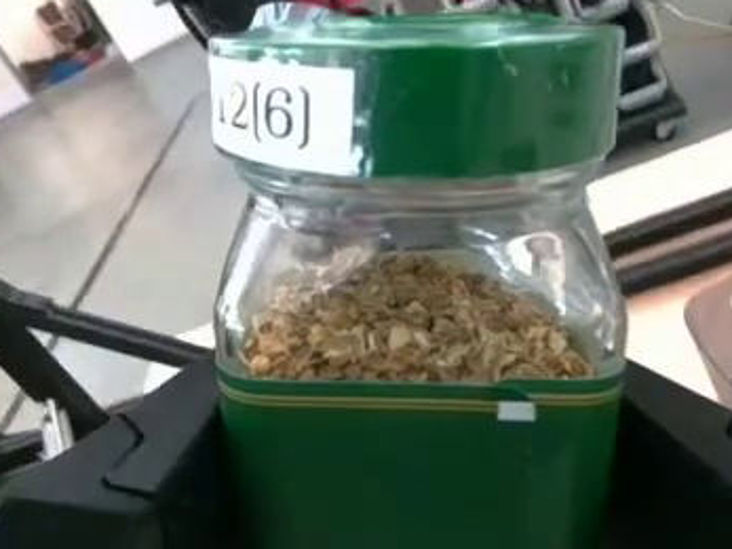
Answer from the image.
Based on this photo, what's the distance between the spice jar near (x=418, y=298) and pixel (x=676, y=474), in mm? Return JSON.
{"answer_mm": 32}
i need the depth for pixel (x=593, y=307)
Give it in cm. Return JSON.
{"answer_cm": 7.0}
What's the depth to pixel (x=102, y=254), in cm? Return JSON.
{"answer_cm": 342.8}
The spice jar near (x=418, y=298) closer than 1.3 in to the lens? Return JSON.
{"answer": false}
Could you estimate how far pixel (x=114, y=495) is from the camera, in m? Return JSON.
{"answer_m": 0.058}
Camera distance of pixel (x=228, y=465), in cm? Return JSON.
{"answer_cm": 7.7}
